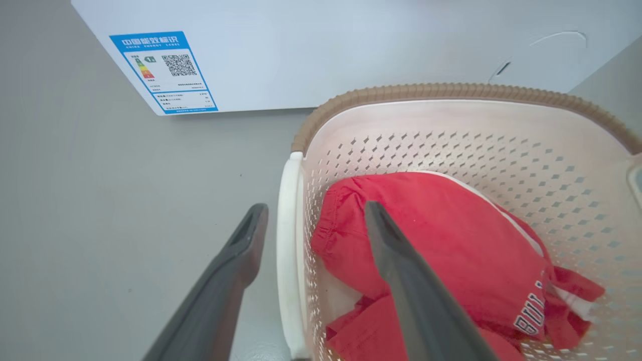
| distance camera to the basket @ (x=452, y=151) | 263 mm |
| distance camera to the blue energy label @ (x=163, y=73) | 276 mm |
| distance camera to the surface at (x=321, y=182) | 245 mm |
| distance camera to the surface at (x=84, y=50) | 423 mm |
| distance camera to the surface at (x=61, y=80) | 395 mm |
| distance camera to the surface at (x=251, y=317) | 274 mm |
